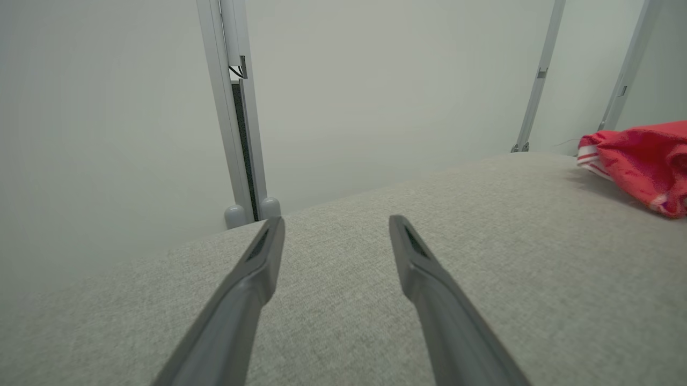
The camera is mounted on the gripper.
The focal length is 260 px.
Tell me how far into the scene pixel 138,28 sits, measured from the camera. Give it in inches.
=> 13.9 inches from the camera.
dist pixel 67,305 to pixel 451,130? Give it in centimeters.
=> 85.7 centimeters
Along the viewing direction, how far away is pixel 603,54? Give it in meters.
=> It's roughly 1.060 meters from the lens.
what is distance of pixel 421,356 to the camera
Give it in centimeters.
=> Close to 11.4 centimeters.
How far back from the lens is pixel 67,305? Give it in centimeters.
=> Close to 14.9 centimeters.
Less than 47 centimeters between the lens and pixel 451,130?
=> no
